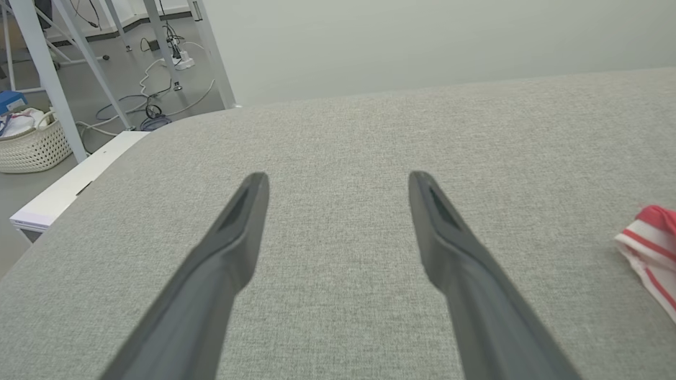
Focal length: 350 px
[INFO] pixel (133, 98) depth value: 152.8 cm
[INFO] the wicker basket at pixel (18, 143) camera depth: 104.7 cm
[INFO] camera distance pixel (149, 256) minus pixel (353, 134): -8.3 cm
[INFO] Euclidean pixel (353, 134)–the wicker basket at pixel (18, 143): 126.1 cm
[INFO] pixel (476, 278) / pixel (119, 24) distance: 284.2 cm
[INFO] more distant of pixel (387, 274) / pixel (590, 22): Pixel (590, 22)
